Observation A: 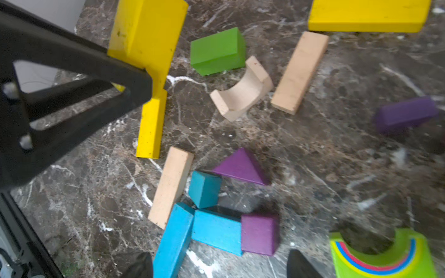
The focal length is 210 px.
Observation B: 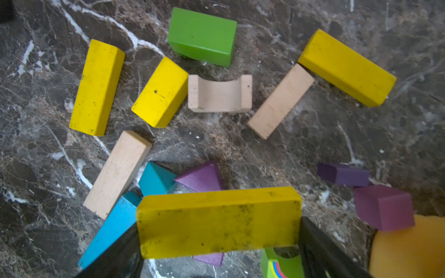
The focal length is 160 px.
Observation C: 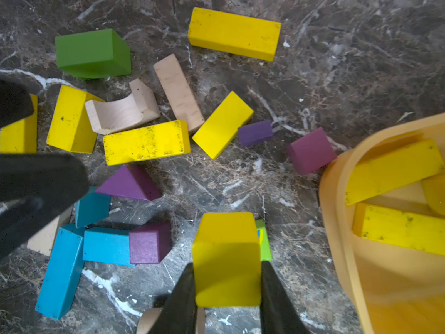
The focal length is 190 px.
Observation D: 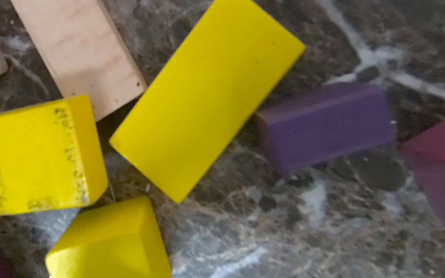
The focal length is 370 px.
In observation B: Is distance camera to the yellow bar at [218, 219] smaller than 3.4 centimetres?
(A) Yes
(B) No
B
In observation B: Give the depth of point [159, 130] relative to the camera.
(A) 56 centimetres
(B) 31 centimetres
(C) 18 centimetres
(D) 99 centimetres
C
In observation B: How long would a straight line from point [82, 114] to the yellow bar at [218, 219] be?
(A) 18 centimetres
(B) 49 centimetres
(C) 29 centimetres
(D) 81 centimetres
A
